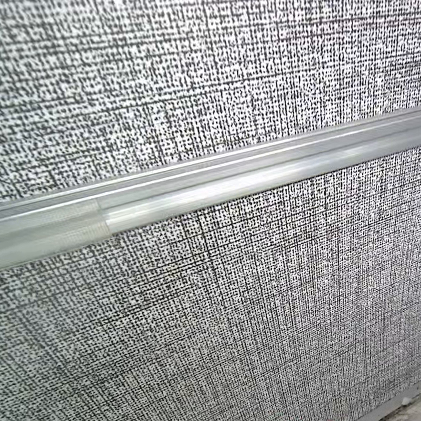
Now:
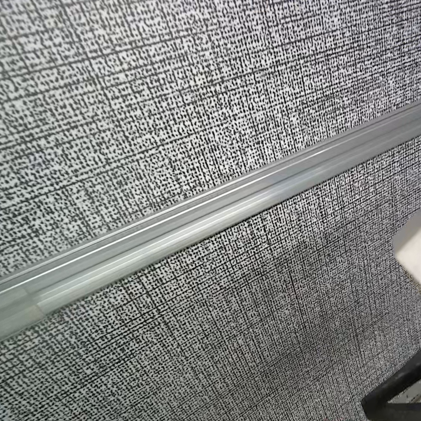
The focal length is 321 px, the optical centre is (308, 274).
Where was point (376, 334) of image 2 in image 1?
[402, 321]
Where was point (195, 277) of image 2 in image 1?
[250, 227]
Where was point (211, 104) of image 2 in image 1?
[304, 46]
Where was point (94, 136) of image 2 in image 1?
[184, 54]
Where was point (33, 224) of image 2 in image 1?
[108, 137]
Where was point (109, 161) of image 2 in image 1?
[193, 86]
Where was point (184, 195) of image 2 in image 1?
[258, 139]
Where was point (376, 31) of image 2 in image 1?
out of view
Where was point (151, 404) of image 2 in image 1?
[183, 346]
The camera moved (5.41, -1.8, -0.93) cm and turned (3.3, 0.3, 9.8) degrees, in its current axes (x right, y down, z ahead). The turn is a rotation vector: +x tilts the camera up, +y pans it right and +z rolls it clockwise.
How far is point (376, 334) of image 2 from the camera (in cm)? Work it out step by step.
Match in image 1: (402, 321)
Lens distortion: small, but non-square pixels can throw off triangulation
Depth by eye ≈ 55.7 cm
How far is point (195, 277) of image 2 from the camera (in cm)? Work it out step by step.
Match in image 1: (250, 227)
Lens distortion: small
Corrected for the turn = (250, 227) rotated by (-3.3, -0.3, -9.8) degrees = (243, 256)
Shift in x = 243 - 195 = 48 px
Pixels from centre = 243 - 308 = -65 px
Depth = (focal length * move right - pixels from centre * move ahead) / shift = (321 * 5.41 - (-65) * (-0.93)) / 48 = (1736.61 - 60.45) / 48 = 1676.16 / 48 = 34.9 cm
